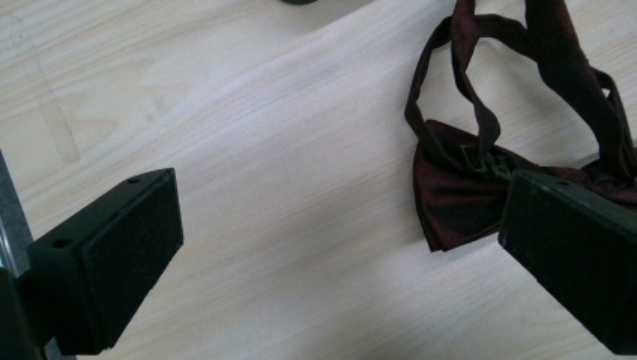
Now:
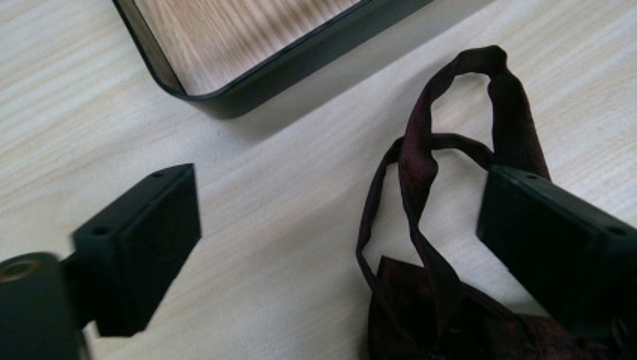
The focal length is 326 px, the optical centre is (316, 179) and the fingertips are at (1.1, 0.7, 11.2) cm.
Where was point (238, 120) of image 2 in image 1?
[306, 7]
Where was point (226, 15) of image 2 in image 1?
out of view
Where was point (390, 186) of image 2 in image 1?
[434, 67]
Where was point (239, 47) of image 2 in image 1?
out of view
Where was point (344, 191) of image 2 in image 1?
[392, 70]
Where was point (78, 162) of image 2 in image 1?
[162, 35]
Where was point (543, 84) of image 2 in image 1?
out of view
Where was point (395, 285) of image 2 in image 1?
[442, 138]
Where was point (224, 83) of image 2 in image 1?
out of view
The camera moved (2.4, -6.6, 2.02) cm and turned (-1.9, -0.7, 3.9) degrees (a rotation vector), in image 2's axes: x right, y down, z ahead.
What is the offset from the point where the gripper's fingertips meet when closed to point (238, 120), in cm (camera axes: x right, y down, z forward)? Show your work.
Match in image 1: (306, 7)
Lens distortion: small
With the camera's turn undone = (306, 7) rotated by (1.9, 0.7, -3.9) degrees = (298, -6)
Shift in y = -6 - 120 = -126 px
Pixels from centre = -6 - 179 = -185 px
Depth = (focal length * move down - pixels from centre * move ahead) / shift = (326 * (-6.6) - (-185) * 2.02) / (-126) = (-2151.6 - (-373.7)) / (-126) = -1777.9 / (-126) = 14.1 cm
Right of the camera = (x - centre x) * depth / focal length = (238 - 316) * 14.1 / 326 = -3.4 cm
Down from the camera = (y - centre y) * depth / focal length = (120 - 179) * 14.1 / 326 = -2.6 cm
Offset = (right, down, depth) - fingertips = (-3.4, -2.6, 14.1) - (1.1, 0.7, 11.2) = (-4.5, -3.3, 2.9) cm
Between the fingers? no
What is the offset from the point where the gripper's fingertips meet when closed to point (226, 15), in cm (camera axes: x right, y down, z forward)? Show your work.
Match in image 1: out of view, so can't triangulate
Estimated depth: about 13.2 cm
Right of the camera = (x - centre x) * depth / focal length = (226 - 316) * 13.2 / 326 = -3.6 cm
Down from the camera = (y - centre y) * depth / focal length = (15 - 179) * 13.2 / 326 = -6.6 cm
Offset = (right, down, depth) - fingertips = (-3.6, -6.6, 13.2) - (1.1, 0.7, 11.2) = (-4.7, -7.3, 2.0) cm
Between the fingers? no
